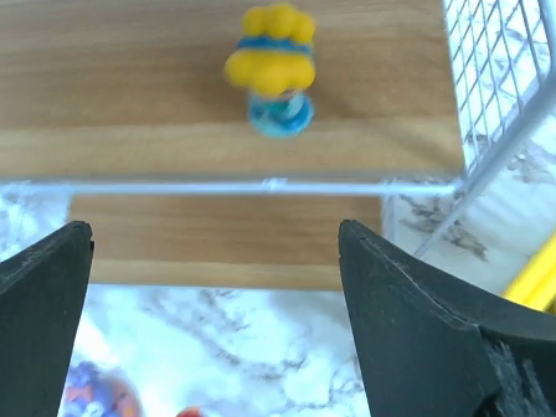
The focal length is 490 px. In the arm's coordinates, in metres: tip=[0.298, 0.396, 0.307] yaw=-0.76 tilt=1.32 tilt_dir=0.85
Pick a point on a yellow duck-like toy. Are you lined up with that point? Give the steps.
Yellow duck-like toy: at (272, 65)
Spot straight below the gripper: (277, 339)
Offset right in the image ~ 0.021 m
Offset up in the image ~ 0.053 m
Image right, in the arm's axes = (cos(yaw), sin(yaw)) = (cos(-0.76), sin(-0.76)) = (0.725, -0.689)
Image up, in the arm's axes = (-sin(yaw), cos(yaw)) = (0.689, 0.725)
Move = offset right * image right + offset up * image up = 0.021 * (0.725, -0.689) + 0.053 * (0.689, 0.725) = (0.052, 0.024) m
Goal = tip + move = (0.298, 0.396) + (0.052, 0.024) = (0.350, 0.420) m
Length of the move = sqrt(0.052**2 + 0.024**2) = 0.057 m
Lined up (within 0.02 m)? 0.057 >= 0.02, so no
